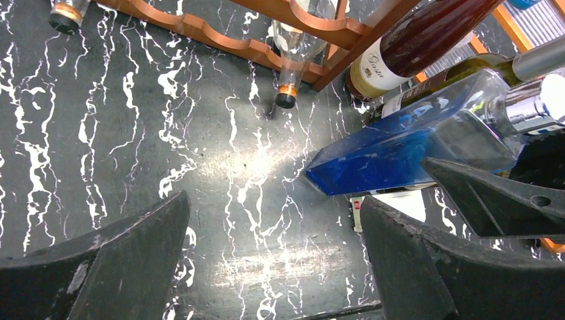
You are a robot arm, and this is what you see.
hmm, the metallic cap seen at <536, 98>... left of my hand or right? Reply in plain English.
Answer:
The metallic cap seen at <536, 98> lies to the gripper's right.
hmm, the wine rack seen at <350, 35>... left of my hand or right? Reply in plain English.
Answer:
The wine rack seen at <350, 35> lies to the gripper's right.
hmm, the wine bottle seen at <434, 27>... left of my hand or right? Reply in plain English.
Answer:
The wine bottle seen at <434, 27> lies to the gripper's right.
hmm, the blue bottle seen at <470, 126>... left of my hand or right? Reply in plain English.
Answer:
The blue bottle seen at <470, 126> lies to the gripper's right.
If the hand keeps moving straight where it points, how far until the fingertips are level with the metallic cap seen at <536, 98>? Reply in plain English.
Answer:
The remaining forward travel before the fingers are even with the metallic cap seen at <536, 98> is 6 centimeters.
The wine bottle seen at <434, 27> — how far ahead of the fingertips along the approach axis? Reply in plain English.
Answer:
The wine bottle seen at <434, 27> lies ahead of the gripper tips, along the gripper axis, by 25 centimeters.
